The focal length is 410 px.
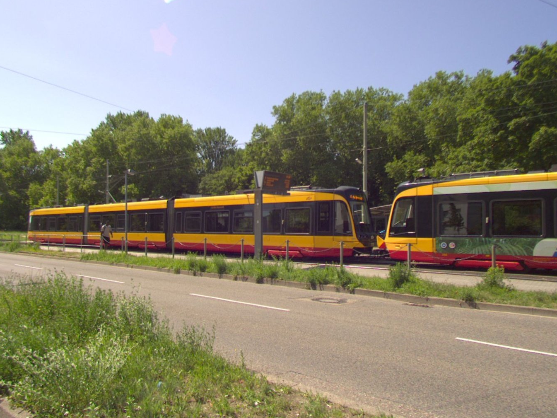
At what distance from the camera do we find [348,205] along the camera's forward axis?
2084 cm

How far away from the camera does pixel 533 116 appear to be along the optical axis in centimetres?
3238

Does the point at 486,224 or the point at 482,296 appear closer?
the point at 482,296

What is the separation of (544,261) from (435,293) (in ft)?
21.1

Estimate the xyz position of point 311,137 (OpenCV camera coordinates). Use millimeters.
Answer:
(4777, -10440, 62721)

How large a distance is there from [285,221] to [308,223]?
7.47ft

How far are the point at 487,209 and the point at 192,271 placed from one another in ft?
34.6

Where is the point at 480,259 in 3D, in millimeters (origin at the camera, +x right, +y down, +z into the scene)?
(7060, 1748, 15043)

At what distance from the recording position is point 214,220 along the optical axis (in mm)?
26731

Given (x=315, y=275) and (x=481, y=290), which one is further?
(x=315, y=275)

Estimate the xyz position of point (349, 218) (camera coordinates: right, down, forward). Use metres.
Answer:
(3.06, 0.39, 18.23)

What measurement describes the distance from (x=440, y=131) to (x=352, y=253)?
4040 cm

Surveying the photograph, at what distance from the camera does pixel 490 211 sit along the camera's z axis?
1481 centimetres

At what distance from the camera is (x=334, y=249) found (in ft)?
61.1

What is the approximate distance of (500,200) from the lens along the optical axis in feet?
48.2

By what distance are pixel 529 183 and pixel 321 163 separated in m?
50.7

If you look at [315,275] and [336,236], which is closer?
[315,275]

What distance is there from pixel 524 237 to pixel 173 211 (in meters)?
18.7

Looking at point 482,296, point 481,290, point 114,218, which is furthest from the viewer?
point 114,218

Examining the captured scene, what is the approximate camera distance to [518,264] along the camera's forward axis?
14.2 metres

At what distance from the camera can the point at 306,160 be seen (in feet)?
203

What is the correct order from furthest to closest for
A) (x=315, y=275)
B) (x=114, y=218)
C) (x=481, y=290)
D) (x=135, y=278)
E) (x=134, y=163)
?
1. (x=134, y=163)
2. (x=114, y=218)
3. (x=135, y=278)
4. (x=315, y=275)
5. (x=481, y=290)

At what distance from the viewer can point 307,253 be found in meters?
19.3
